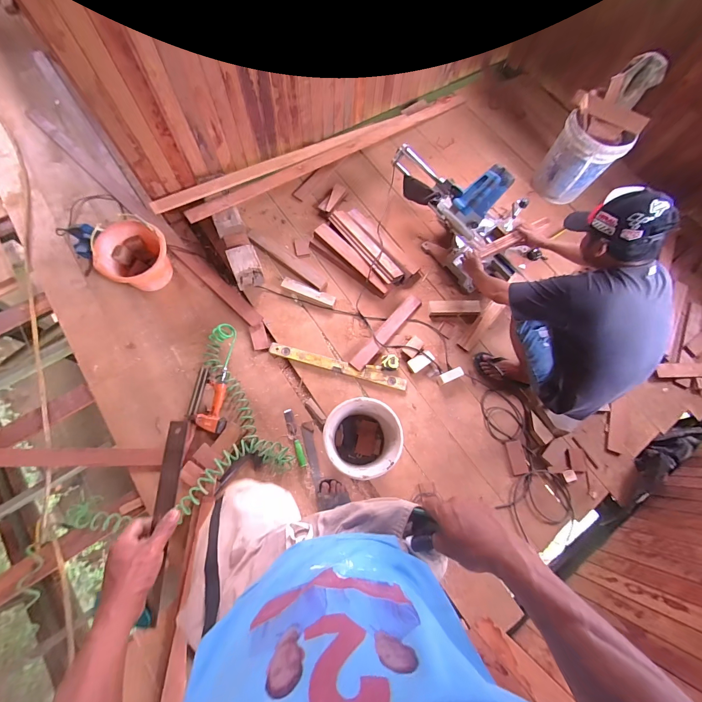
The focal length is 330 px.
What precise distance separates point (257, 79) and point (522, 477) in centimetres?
191.9

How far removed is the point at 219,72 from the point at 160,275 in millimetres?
819

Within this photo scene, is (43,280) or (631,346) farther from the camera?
(43,280)

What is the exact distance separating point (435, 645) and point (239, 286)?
1.46 meters

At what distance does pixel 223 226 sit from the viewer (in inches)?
56.82

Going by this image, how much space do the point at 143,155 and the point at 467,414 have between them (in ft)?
5.39

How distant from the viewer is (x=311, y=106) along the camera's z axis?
5.021 ft

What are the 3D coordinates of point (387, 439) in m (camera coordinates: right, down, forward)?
(0.143, 0.345, 1.284)

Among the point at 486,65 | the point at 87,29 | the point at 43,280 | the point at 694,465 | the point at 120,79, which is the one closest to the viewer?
the point at 87,29

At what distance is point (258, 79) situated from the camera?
4.326 feet

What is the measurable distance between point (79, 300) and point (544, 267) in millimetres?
2157

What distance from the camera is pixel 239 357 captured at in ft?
4.69

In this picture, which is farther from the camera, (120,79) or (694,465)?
(694,465)

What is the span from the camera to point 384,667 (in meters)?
0.23

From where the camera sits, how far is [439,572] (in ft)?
1.65

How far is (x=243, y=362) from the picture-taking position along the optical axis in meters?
1.43

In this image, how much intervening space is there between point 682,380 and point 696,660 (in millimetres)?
1044

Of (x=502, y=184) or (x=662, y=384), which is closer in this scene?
(x=502, y=184)

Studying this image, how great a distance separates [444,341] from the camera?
1.49 meters

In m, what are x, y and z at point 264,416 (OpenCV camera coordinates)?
(-0.364, 0.276, 1.377)

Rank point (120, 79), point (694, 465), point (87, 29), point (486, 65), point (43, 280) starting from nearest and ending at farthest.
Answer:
point (87, 29), point (120, 79), point (694, 465), point (43, 280), point (486, 65)

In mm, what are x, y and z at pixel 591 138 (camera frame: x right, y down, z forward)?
(915, -809, 1251)

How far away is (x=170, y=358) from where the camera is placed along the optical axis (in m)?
1.44
